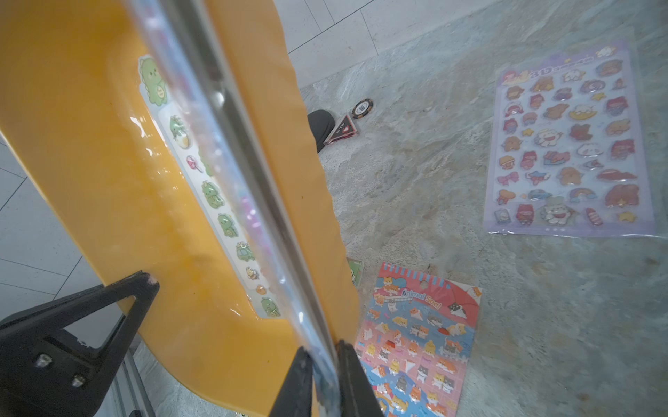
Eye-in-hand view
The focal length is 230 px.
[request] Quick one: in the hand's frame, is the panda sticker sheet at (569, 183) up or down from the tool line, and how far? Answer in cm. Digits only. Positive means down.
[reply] -2.7
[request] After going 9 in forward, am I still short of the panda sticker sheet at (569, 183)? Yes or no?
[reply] no
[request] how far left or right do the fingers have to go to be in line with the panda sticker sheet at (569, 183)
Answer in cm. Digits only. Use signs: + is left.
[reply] -20.4
